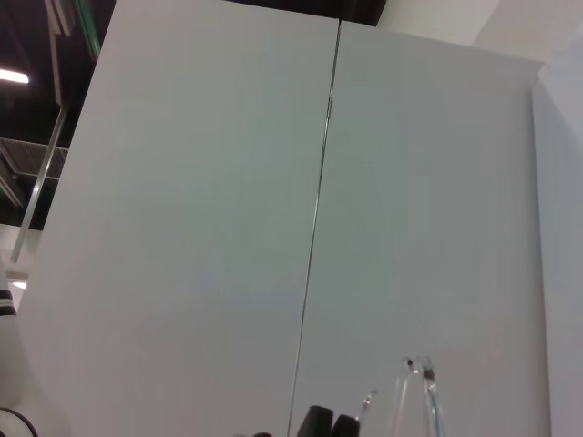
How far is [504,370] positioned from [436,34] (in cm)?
133.7

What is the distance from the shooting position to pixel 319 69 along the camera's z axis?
0.94 m

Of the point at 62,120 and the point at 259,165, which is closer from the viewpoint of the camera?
the point at 259,165

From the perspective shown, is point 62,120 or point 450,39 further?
point 62,120

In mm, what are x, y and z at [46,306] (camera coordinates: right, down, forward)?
(-348, 120, 773)

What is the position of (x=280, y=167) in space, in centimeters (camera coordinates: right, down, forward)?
(-2.8, -8.4, 87.9)

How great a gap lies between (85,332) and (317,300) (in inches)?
12.91

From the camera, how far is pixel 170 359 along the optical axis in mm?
765

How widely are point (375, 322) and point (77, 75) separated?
378.1cm

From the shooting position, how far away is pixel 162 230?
82.6 centimetres

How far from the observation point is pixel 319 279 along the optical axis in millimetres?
829

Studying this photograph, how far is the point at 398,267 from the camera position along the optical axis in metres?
0.85

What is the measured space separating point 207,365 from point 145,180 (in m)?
0.29

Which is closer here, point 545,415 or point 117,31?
point 545,415

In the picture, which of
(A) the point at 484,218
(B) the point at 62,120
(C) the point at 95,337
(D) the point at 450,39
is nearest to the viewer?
(C) the point at 95,337

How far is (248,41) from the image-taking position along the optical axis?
937mm

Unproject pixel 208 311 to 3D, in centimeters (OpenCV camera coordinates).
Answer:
(-12.9, 13.2, 79.3)

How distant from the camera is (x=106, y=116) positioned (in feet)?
2.87

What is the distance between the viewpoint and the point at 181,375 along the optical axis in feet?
2.49

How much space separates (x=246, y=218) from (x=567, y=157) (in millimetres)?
496

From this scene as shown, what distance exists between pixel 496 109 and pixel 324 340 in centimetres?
50.5

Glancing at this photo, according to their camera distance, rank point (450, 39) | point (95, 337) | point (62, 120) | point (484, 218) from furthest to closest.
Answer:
point (62, 120), point (450, 39), point (484, 218), point (95, 337)

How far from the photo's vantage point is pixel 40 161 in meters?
4.07
